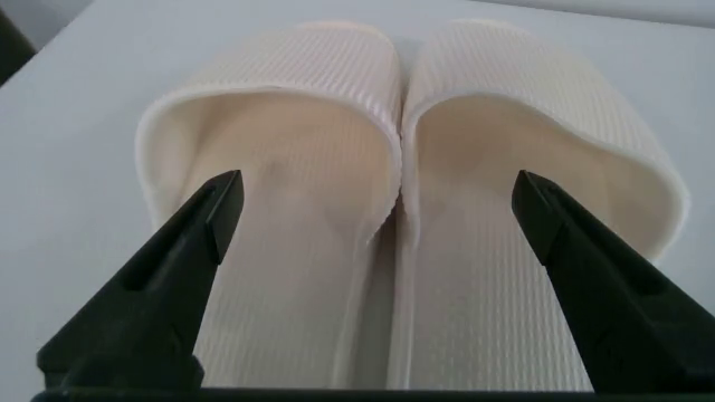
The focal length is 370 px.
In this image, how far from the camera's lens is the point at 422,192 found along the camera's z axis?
7.07 inches

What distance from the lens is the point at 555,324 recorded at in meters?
0.140

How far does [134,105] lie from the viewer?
230 millimetres

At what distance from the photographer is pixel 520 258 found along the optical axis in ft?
0.514

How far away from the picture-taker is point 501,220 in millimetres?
168

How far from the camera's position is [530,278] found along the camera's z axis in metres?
0.151

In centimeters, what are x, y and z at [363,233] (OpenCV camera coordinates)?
(0.5, 1.6, 17.2)

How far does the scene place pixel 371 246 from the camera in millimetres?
169

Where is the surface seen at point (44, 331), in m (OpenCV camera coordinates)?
(-0.133, 0.057, 0.159)

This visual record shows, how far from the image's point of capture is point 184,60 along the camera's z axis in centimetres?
24.8

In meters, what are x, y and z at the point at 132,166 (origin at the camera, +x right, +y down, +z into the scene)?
(-0.124, -0.018, 0.206)

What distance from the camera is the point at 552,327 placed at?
139 millimetres

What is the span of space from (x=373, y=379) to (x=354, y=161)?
10.5 cm
